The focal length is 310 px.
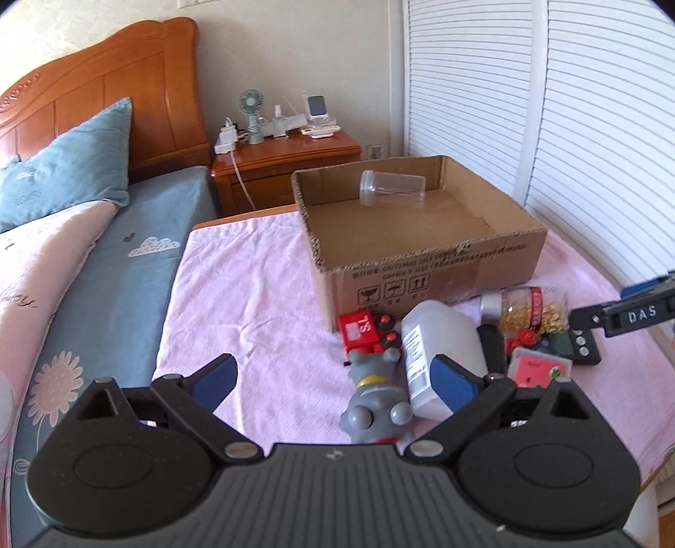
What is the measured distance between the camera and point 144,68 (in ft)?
2.521

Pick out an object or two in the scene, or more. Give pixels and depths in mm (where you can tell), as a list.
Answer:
- black scale (580, 350): 237 mm
- wooden nightstand (287, 164): 916 mm
- pink card (535, 366): 205 mm
- red toy train (362, 333): 263 mm
- open cardboard box (425, 269): 270 mm
- clear plastic jar (392, 190)

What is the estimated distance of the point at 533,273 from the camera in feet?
1.033

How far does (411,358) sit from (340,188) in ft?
1.032

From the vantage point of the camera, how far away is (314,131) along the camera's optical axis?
1.016 m

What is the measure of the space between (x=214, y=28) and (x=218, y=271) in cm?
111.7

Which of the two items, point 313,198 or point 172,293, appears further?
point 313,198

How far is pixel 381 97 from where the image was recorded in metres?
1.205

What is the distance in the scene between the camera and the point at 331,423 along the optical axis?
9.05 inches

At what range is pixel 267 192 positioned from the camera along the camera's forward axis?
959mm

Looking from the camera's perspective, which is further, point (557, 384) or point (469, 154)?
point (469, 154)

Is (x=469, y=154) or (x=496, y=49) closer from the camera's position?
(x=496, y=49)

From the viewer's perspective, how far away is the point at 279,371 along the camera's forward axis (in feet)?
0.892

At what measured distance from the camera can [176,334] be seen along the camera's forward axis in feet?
1.012

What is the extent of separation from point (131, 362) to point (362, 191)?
0.417 m

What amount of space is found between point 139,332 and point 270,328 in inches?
10.70

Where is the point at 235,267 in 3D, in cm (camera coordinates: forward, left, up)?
(39.1, 12.6, 2.0)

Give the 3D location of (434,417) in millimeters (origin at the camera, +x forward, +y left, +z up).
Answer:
(207, -74, -98)
